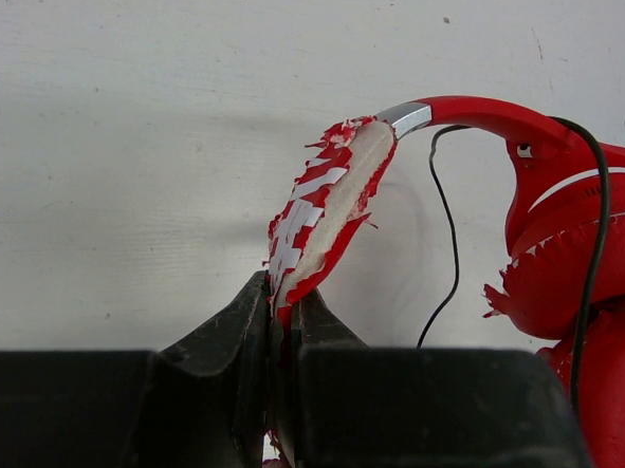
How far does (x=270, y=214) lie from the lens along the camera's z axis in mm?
282

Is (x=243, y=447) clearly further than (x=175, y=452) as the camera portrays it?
Yes

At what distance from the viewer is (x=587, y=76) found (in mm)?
430

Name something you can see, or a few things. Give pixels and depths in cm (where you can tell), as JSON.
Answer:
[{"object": "cups", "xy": [577, 276], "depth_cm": 14.7}, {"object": "thin dark cable", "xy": [454, 244]}, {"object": "worn red-and-white headband", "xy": [327, 202], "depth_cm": 11.3}]

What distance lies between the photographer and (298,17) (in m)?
0.31

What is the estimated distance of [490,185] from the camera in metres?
0.36

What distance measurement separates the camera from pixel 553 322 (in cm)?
15.8

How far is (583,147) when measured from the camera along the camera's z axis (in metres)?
0.15

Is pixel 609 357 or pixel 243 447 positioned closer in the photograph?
pixel 243 447

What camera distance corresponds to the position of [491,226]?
0.35 meters

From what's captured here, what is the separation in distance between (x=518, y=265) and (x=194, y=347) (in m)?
0.13

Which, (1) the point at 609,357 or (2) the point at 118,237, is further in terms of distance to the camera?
(2) the point at 118,237

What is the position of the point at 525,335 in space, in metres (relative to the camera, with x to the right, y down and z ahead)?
(0.178, 0.085, 0.351)

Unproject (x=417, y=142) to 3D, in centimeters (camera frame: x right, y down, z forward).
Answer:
(8.4, -7.4, 33.7)

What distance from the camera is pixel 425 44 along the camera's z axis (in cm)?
35.5

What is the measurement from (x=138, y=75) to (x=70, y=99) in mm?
44

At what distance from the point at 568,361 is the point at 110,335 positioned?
0.23 m

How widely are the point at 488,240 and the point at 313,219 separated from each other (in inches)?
11.02
